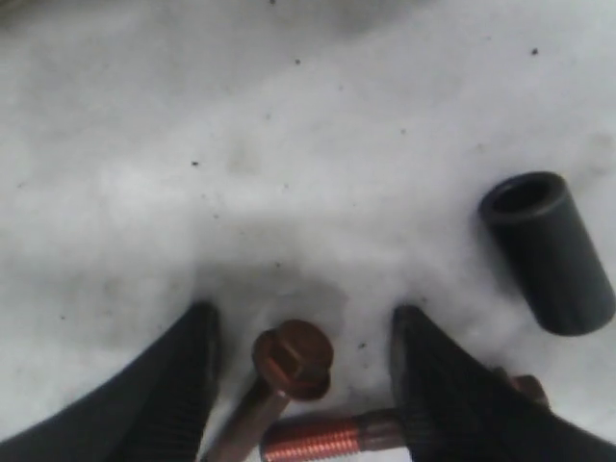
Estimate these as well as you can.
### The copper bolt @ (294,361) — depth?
11.1 centimetres.

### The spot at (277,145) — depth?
10.2 centimetres.

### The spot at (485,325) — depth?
12.5 centimetres.

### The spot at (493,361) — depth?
12.9 centimetres.

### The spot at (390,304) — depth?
12.0 centimetres.

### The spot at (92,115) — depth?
9.7 centimetres.

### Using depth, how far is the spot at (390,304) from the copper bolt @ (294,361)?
2.8 centimetres.

